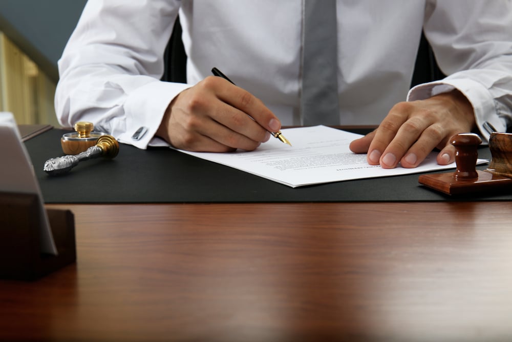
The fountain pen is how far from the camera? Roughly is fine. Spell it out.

Ninety-four centimetres.

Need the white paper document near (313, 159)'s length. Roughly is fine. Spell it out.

Thirty-two centimetres.

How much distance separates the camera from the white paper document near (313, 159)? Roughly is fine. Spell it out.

Eighty-seven centimetres.

